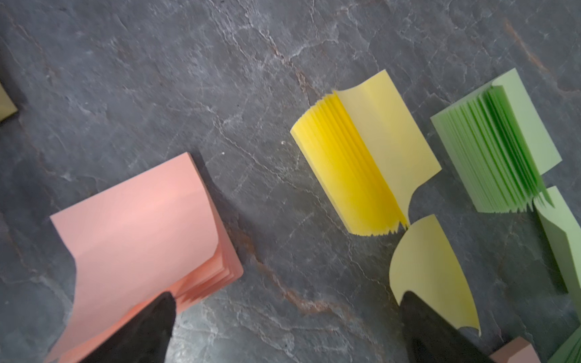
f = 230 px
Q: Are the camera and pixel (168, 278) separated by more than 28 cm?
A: no
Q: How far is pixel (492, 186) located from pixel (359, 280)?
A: 11.0 cm
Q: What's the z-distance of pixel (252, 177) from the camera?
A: 14.8 cm
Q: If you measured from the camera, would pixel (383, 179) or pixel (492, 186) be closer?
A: pixel (383, 179)
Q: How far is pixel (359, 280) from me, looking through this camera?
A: 15.7 cm
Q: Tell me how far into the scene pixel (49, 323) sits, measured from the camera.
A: 12.5 cm
